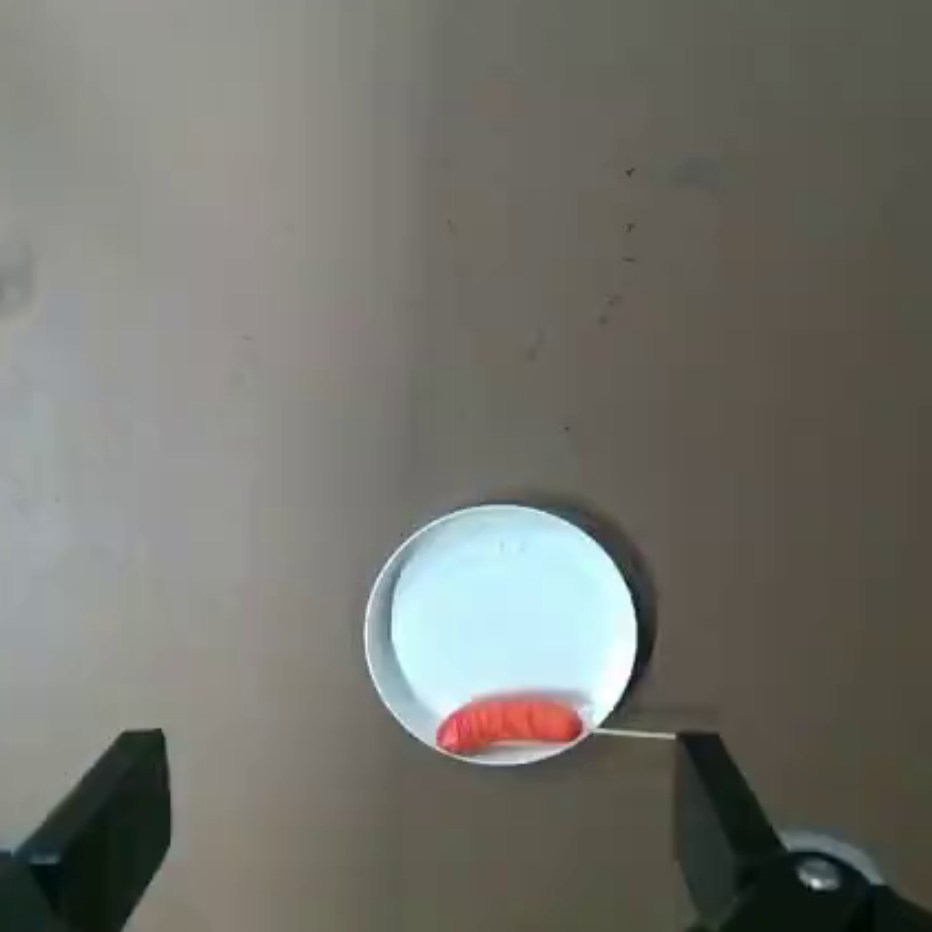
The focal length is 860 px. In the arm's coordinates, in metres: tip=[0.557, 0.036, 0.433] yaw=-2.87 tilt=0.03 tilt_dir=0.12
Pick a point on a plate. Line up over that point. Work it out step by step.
Plate: pixel (505, 616)
Where the gripper would land: (482, 450)
Offset right in the image ≈ 0.015 m
Offset up in the image ≈ -0.115 m
Image right, in the arm's axes = (cos(yaw), sin(yaw)) = (cos(-2.87), sin(-2.87)) = (-0.963, -0.268)
Image up, in the arm's axes = (-sin(yaw), cos(yaw)) = (0.268, -0.963)
Move = offset right × image right + offset up × image up = 0.015 × (-0.963, -0.268) + (-0.115) × (0.268, -0.963) = (-0.045, 0.107) m
Target = tip + move = (0.557, 0.036) + (-0.045, 0.107) = (0.512, 0.143) m
Distance to move = √((-0.045)² + 0.107²) = 0.116 m
Lined up already (within 0.02 m)? 0.116 ≥ 0.02, so no
